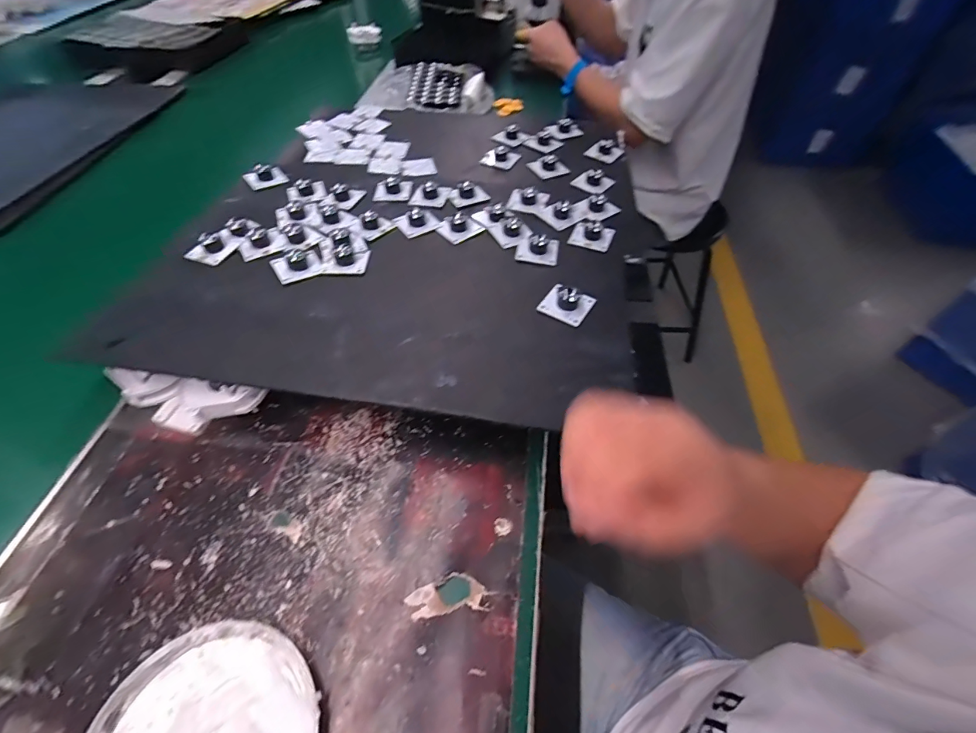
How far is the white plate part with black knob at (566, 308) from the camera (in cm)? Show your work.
Edges: (545, 295), (586, 316)
Physical size: about 4.3 cm
Size in the image = sqrt((586 - 545)^2 + (316 - 295)^2) = 46 px
Focal length: about 430 px
Distance from the camera = focal length * physical size / size in the image = 430 * 4.3 / 46 = 40.2 cm
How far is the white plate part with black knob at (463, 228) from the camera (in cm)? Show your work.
Edges: (436, 230), (485, 230)
Physical size: about 5.5 cm
Size in the image = 485 - 436 = 49 px
Distance from the camera = focal length * physical size / size in the image = 430 * 5.5 / 49 = 48.3 cm
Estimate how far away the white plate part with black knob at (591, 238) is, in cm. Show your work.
Edges: (572, 230), (612, 240)
Physical size: about 4.6 cm
Size in the image = sqrt((612 - 572)^2 + (240 - 230)^2) = 41 px
Distance from the camera = focal length * physical size / size in the image = 430 * 4.6 / 41 = 48.2 cm
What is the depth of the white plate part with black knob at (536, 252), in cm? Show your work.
Edges: (515, 250), (558, 250)
Physical size: about 4.6 cm
Size in the image = 558 - 515 = 43 px
Distance from the camera = focal length * physical size / size in the image = 430 * 4.6 / 43 = 46.0 cm
